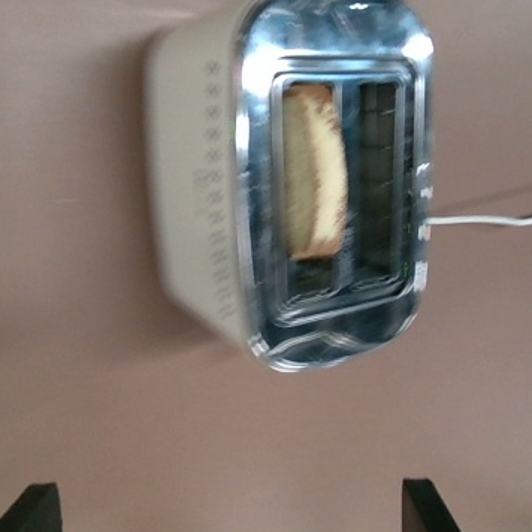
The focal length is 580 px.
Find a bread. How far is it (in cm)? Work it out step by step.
Pixel: (311, 192)
Opposite edges: (314, 84), (314, 259)
Apparent size = 259 - 84 = 175 px
Physical size ~ 11.0 cm
Depth = focal length * physical size / apparent size = 580 * 11.0 / 175 = 36.5 cm
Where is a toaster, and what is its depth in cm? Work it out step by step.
Pixel: (195, 217)
Opposite edges: (229, 10), (417, 306)
Apparent size = sqrt((417 - 229)**2 + (306 - 10)**2) = 351 px
Physical size ~ 24.7 cm
Depth = focal length * physical size / apparent size = 580 * 24.7 / 351 = 40.8 cm
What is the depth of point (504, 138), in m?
0.69
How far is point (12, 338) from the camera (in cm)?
47.4
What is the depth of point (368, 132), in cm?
40.1
